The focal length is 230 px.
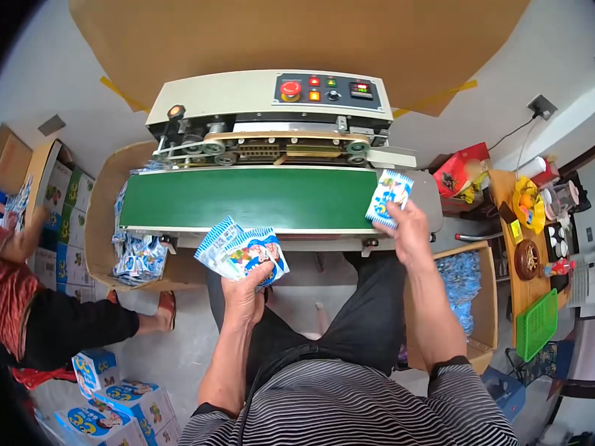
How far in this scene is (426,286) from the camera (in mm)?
338

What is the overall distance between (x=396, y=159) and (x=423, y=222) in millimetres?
183

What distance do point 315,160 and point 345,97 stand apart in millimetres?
158

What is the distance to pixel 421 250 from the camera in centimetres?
34.2

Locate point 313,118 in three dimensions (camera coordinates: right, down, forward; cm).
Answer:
(2.8, -20.5, 41.5)

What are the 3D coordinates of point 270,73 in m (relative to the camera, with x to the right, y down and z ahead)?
(-0.068, -0.332, 0.428)

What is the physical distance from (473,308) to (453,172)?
62.3cm

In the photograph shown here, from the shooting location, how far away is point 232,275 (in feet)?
1.21

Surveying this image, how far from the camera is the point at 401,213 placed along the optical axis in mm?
378

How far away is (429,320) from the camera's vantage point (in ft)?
1.07

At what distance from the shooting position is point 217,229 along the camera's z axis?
1.181 ft

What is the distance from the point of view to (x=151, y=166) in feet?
2.70

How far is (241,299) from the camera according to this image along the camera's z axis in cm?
34.0

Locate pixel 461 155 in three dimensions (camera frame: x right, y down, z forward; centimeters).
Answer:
(74.2, -31.2, 81.3)

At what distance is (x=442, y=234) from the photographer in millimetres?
1169
